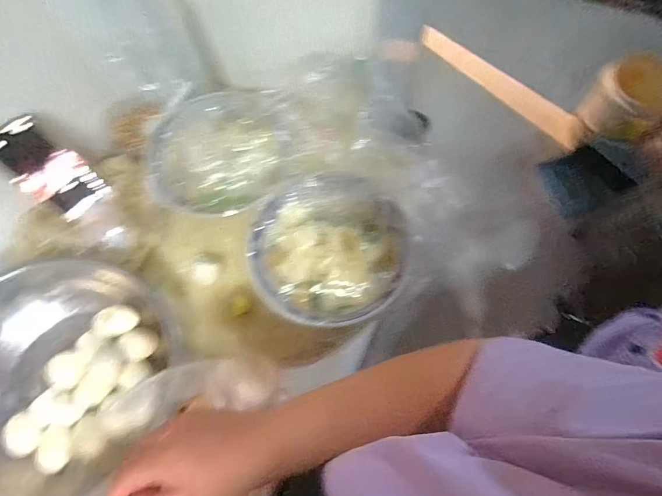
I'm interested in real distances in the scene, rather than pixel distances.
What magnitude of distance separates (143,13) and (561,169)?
162.8 cm

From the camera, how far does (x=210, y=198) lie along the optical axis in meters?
0.506

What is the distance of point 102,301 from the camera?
1.653 ft

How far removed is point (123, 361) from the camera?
0.468 m

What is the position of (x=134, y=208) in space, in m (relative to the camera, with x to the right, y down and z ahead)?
(-0.290, -0.059, 0.522)

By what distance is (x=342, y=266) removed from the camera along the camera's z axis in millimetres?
476

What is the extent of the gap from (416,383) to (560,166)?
1.616 metres

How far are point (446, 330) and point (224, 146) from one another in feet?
4.142

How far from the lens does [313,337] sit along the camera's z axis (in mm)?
468

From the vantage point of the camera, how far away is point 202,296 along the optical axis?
1.678 feet

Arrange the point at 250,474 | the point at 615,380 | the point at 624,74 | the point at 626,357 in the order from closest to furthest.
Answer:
the point at 615,380, the point at 250,474, the point at 626,357, the point at 624,74

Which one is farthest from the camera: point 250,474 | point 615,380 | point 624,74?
point 624,74

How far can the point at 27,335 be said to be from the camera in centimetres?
50.1

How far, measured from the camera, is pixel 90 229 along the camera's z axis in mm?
511

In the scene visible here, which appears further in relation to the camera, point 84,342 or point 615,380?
point 84,342

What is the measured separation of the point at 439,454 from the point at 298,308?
0.278 meters

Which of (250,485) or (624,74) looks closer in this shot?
(250,485)

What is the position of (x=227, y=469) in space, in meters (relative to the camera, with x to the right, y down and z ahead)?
(-0.080, 0.171, 0.273)

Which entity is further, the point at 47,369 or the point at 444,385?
the point at 47,369

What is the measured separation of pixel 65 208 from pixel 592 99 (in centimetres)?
191.0

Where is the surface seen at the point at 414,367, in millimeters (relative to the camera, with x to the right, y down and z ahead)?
(75, 108, 318)

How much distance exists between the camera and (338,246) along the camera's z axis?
18.60 inches

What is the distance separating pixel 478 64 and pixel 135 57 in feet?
6.435
